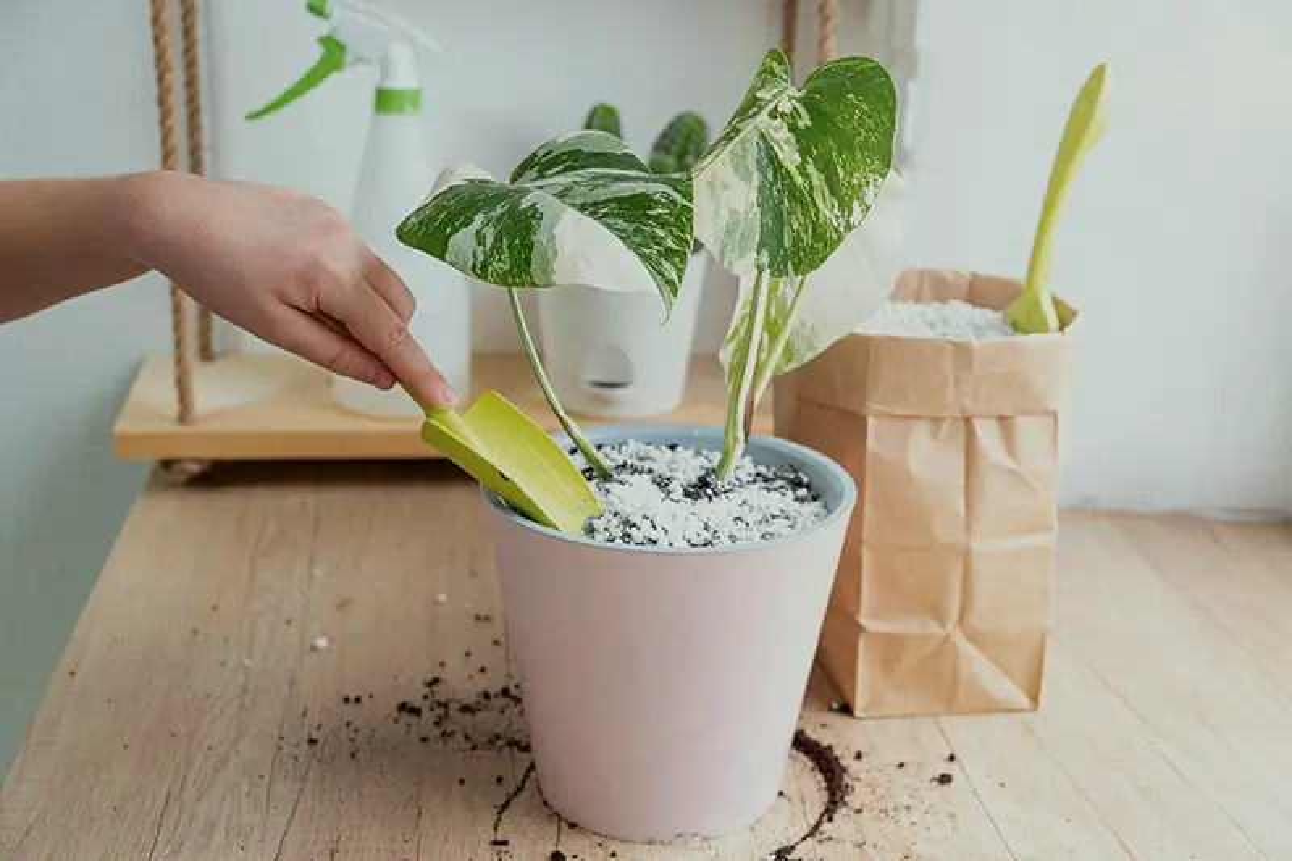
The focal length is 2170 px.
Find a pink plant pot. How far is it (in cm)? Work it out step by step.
Position in the image: (666, 658)
Edge pixels: (595, 829), (759, 438)
Apparent size = sqrt((759 - 595)^2 + (829 - 438)^2) = 424 px
True size: about 18.6 cm
Depth = focal length * true size / apparent size = 2170 * 18.6 / 424 = 95.2 cm
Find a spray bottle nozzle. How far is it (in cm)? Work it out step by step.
Position in the image: (310, 76)
Edge pixels: (247, 118), (344, 46)
Apparent size = sqrt((344 - 247)^2 + (118 - 46)^2) = 121 px
True size: about 7.1 cm
Depth = focal length * true size / apparent size = 2170 * 7.1 / 121 = 127.3 cm
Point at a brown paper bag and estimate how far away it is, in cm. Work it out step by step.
Position in the image: (939, 506)
Edge pixels: (939, 270), (939, 713)
Apparent size = 713 - 270 = 443 px
True size: about 21.7 cm
Depth = focal length * true size / apparent size = 2170 * 21.7 / 443 = 106.3 cm
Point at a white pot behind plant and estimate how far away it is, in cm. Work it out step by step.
Position in the image: (620, 346)
Edge pixels: (545, 365), (695, 327)
Apparent size = sqrt((695 - 545)^2 + (365 - 327)^2) = 155 px
True size: about 9.4 cm
Depth = focal length * true size / apparent size = 2170 * 9.4 / 155 = 131.6 cm
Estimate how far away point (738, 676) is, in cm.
95.1
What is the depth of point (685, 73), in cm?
140.9
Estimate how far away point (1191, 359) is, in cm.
135.3
